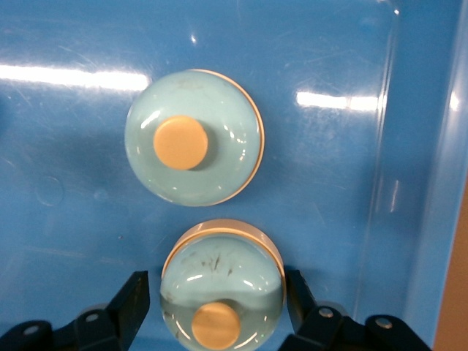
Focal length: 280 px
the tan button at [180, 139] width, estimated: 20 millimetres
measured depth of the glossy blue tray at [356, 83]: 135 millimetres
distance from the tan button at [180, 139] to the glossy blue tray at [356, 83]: 90 millimetres
